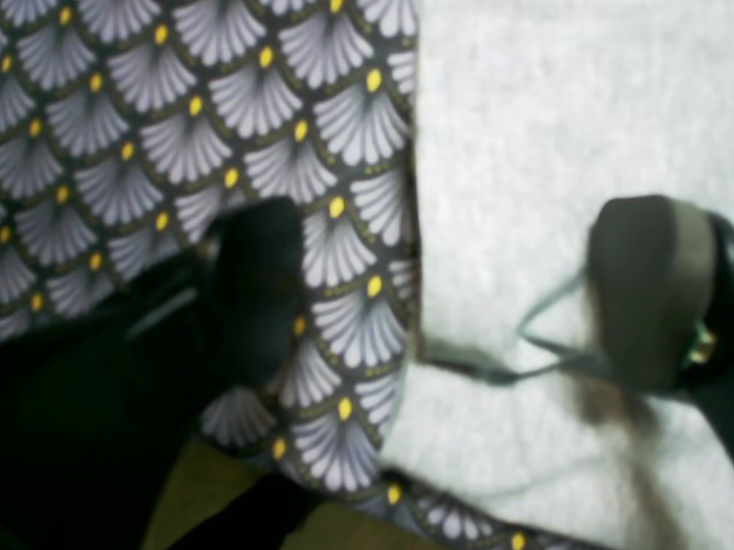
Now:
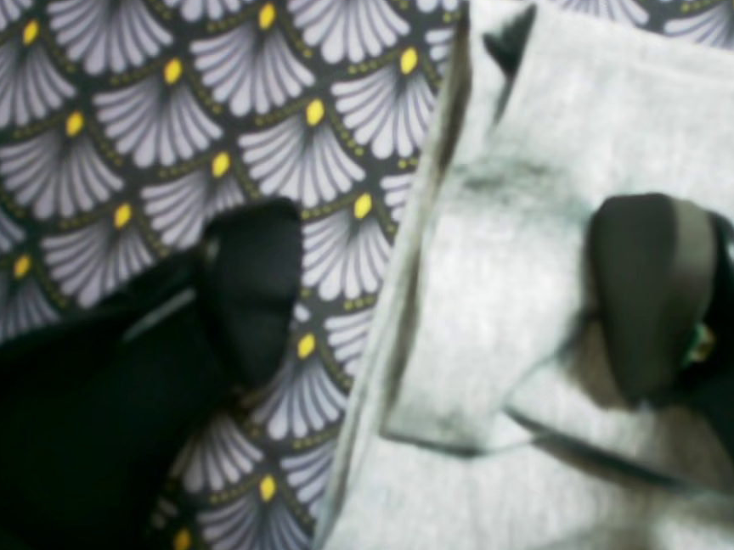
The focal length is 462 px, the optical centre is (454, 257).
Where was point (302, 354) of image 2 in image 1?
[371, 293]
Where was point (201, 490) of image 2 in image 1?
[293, 406]
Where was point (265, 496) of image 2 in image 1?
[343, 416]
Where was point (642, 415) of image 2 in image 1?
hidden
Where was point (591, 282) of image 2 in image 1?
on the gripper
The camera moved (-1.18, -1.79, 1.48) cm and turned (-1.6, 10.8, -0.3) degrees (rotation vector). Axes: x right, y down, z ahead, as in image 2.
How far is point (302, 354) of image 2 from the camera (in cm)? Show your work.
In image 1: (371, 293)
Lens distortion: small
Corrected for the turn = (371, 293) rotated by (1.6, -10.8, 0.3) degrees = (277, 281)
Parallax in y = 281 - 354 = -73 px
Pixels from centre = 281 - 257 = 24 px
Depth = (focal length × move down - pixels from centre × move ahead) / parallax = (462 × (-1.79) - 24 × 1.48) / (-73) = (-826.98 - 35.52) / (-73) = -862.5 / (-73) = 11.8 cm
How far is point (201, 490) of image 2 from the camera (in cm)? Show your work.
In image 1: (293, 406)
Lens distortion: small
Corrected for the turn = (293, 406) rotated by (1.6, -10.8, 0.3) degrees = (188, 403)
Parallax in y = 403 - 490 = -87 px
Pixels from centre = 403 - 257 = 146 px
Depth = (focal length × move down - pixels from centre × move ahead) / parallax = (462 × (-1.79) - 146 × 1.48) / (-87) = (-826.98 - 216.08) / (-87) = -1043.06 / (-87) = 12.0 cm
